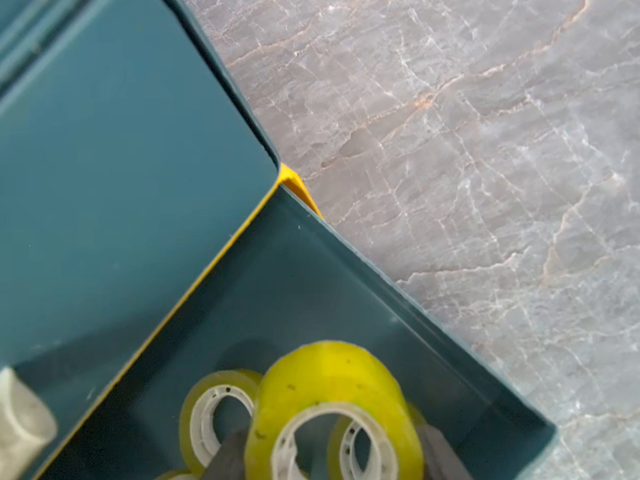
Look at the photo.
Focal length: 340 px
Prompt: The whitish handle near [4, 428], left of the hand or right of it?
Response: Left.

Prompt: To aim straight at the whitish handle near [4, 428], how far up or down in the gripper's own frame should the gripper travel? Measure in cm. A rough figure will do.
Response: Up: 2 centimetres.

